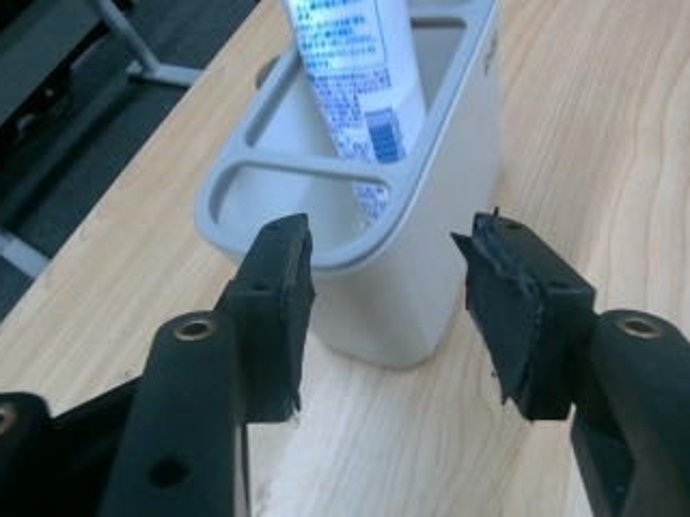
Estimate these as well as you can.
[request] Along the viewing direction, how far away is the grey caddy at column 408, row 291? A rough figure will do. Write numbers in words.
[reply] seventeen centimetres
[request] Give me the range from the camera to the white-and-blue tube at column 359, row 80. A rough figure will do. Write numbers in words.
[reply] seventeen centimetres
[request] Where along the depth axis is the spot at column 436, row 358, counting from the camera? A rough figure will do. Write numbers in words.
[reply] twenty-three centimetres
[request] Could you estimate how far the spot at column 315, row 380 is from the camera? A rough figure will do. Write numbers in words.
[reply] twenty-four centimetres
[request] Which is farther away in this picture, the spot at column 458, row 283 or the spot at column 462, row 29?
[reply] the spot at column 458, row 283
